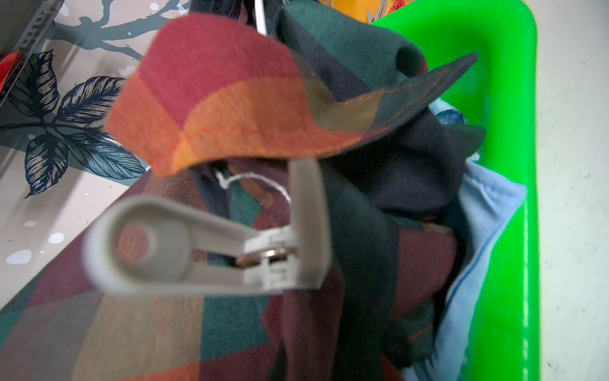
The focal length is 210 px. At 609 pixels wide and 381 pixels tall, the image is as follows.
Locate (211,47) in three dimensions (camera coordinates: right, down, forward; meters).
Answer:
(-0.027, -0.038, 0.062)

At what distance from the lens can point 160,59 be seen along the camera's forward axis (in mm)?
63

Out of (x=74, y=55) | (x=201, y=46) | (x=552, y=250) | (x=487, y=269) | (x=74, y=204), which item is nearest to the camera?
(x=201, y=46)

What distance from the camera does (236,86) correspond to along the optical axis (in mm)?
64

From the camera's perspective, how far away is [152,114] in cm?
6.6

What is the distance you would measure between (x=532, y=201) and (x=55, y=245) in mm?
775

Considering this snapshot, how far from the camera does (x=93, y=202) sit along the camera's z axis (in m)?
0.514

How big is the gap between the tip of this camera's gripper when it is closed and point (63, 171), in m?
0.661

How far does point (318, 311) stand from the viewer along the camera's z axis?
0.220 feet

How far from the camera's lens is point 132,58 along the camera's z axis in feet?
1.713

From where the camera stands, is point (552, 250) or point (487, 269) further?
point (552, 250)

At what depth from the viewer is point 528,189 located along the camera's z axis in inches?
3.60

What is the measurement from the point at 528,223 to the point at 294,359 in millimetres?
102

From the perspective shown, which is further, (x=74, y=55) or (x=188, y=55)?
(x=74, y=55)

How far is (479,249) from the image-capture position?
92mm

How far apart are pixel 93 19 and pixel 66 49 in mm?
84

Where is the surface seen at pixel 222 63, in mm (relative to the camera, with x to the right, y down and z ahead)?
(-24, -34, 63)

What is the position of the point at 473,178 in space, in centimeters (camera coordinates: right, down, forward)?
(7.8, -0.3, 9.7)

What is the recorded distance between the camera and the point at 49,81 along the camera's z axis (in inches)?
17.40

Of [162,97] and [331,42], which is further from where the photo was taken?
[331,42]

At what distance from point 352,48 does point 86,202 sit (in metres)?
0.682

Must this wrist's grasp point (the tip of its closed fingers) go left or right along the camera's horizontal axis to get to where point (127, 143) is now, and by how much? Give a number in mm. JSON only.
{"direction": "left", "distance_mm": 57}

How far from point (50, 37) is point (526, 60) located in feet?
2.430

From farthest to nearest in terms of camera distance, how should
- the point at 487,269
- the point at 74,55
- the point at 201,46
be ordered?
the point at 74,55 > the point at 487,269 > the point at 201,46

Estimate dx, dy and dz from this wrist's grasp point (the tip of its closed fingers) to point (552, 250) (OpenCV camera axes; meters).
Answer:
(0.162, -0.011, 0.044)

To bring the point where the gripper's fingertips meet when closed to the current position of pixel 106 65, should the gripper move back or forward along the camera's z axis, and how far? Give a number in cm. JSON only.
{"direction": "forward", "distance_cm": 39.9}

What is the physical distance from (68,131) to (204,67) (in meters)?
0.642
